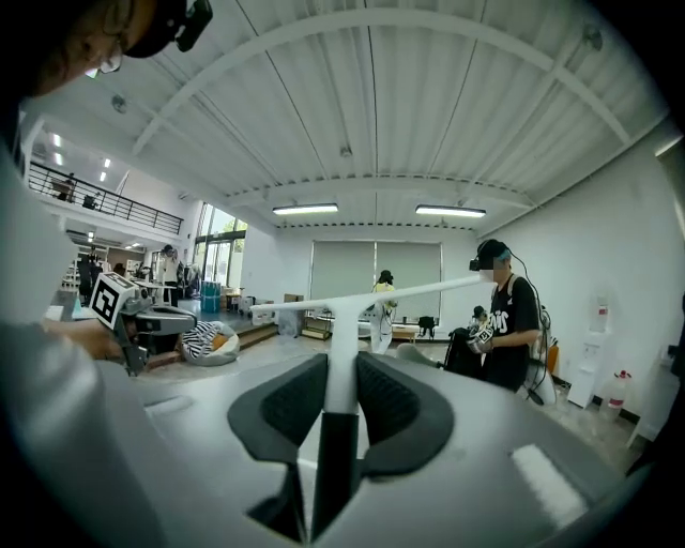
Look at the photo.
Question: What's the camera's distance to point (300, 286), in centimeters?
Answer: The depth is 464.9 centimeters.

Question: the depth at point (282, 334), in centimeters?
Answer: Approximately 396.9 centimeters.

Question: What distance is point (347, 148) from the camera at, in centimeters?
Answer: I'd say 170.8 centimeters.

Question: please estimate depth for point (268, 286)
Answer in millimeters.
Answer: The depth is 4804 millimeters.

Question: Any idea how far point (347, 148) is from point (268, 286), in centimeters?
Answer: My estimate is 434.5 centimeters.

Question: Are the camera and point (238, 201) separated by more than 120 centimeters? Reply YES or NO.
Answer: YES

